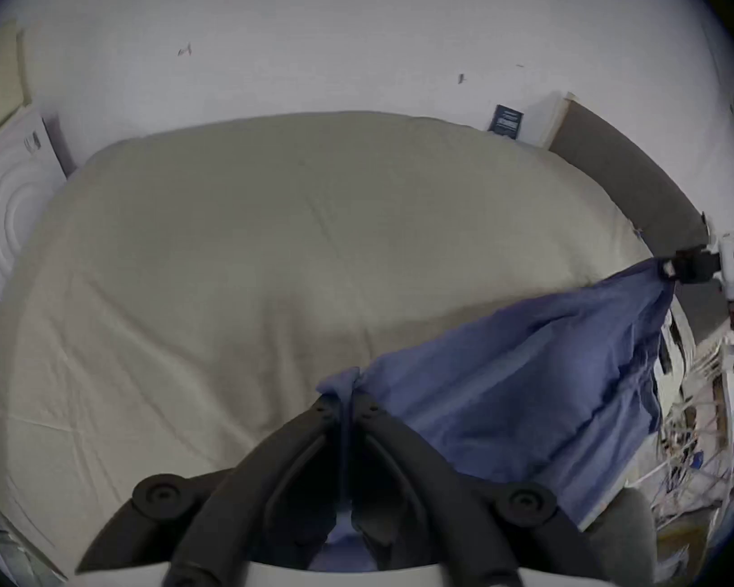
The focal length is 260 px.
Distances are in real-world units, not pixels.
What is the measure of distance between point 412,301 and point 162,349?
296mm

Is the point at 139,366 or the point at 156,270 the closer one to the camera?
the point at 139,366

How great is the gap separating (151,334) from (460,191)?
22.48 inches

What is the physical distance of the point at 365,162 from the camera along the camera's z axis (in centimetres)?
48.3

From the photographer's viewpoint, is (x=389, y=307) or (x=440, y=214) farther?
(x=440, y=214)

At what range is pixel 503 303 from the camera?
12.88 inches

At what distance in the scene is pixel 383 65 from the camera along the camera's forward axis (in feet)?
2.10

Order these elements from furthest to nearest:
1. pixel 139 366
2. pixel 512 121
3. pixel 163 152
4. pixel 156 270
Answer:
pixel 512 121
pixel 163 152
pixel 156 270
pixel 139 366

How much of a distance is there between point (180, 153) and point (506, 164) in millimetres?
906

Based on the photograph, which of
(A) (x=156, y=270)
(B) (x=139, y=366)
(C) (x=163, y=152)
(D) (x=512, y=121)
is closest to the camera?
(B) (x=139, y=366)

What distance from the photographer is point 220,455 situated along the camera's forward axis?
7.03 inches

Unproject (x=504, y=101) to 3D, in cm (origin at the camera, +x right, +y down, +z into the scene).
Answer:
(61.7, -82.3, 80.2)

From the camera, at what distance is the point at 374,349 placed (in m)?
0.26

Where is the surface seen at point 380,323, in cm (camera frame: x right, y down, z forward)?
(1.5, 3.3, 28.2)

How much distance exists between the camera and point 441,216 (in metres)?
0.41

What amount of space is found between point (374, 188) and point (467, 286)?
233mm

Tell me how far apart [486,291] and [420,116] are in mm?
838

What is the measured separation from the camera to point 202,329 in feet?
0.79

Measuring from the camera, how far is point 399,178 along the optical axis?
0.47 m

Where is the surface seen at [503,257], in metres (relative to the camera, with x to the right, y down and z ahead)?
(0.225, -0.059, 0.383)

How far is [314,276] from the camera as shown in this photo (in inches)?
11.89

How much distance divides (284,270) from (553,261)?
47.6 centimetres

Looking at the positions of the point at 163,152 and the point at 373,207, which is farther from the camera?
the point at 163,152
